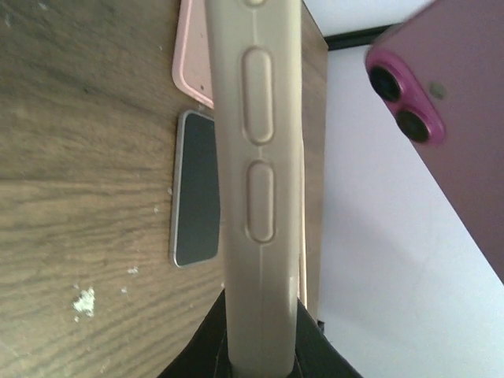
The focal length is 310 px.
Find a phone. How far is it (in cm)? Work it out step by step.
Location: (197, 202)
Opposite edges: (193, 264), (201, 114)
Size in the image = √((201 - 193)² + (264 - 114)²) = 150 px
Physical size ≈ 14.7 cm
Distance from the camera = focal length · physical size / size in the image = 310 · 14.7 / 150 = 30.4 cm
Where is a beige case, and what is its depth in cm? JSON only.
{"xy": [254, 35], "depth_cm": 3.7}
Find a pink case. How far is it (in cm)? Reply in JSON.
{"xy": [191, 59], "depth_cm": 29.6}
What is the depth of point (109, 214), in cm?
22.5
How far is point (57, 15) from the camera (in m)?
0.19
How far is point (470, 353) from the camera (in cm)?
66.3
